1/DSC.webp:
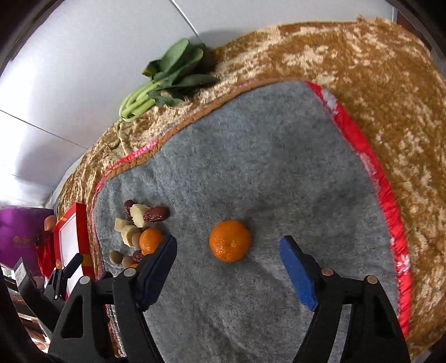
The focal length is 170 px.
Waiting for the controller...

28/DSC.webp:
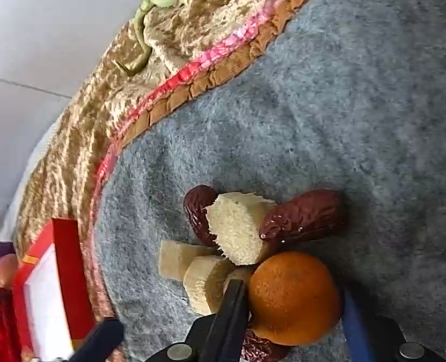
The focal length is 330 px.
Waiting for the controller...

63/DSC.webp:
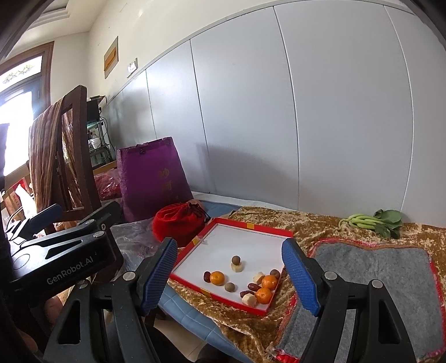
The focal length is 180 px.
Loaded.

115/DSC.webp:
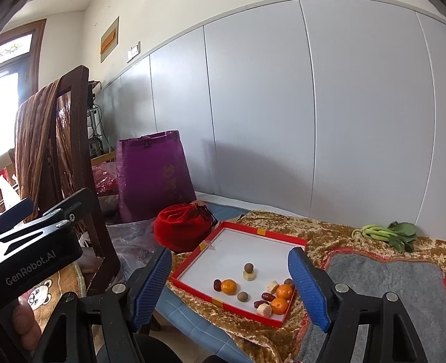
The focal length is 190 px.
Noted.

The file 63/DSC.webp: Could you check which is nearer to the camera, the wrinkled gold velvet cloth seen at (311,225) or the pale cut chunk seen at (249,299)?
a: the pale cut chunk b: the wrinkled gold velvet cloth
a

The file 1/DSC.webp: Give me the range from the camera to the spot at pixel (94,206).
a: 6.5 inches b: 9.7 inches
b

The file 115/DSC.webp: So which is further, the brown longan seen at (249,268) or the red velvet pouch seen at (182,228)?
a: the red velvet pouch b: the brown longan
a

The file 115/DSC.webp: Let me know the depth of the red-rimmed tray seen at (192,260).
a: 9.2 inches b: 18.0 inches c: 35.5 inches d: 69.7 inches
b

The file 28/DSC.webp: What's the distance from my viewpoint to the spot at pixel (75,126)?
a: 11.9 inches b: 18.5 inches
a

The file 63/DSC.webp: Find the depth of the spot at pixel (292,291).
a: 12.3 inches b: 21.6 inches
a

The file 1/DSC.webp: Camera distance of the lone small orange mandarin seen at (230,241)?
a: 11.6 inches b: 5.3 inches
b

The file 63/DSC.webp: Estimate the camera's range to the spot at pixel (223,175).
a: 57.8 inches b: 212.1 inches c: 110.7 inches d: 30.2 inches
d

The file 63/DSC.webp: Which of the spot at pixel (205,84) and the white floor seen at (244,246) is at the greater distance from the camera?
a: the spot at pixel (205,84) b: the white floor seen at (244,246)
a

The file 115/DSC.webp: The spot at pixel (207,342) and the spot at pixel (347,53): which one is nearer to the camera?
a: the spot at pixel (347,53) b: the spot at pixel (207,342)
b

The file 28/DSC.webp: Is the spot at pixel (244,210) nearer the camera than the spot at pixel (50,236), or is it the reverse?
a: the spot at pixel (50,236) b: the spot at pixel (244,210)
b

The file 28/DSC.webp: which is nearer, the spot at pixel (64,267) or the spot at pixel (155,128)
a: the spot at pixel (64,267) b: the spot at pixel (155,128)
b

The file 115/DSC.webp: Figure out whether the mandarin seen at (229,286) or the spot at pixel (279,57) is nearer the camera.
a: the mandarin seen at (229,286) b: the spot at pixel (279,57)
a

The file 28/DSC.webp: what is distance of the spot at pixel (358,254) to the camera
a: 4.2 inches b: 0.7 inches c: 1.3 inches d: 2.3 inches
a

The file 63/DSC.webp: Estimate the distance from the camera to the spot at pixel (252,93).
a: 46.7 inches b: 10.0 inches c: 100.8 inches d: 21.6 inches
d

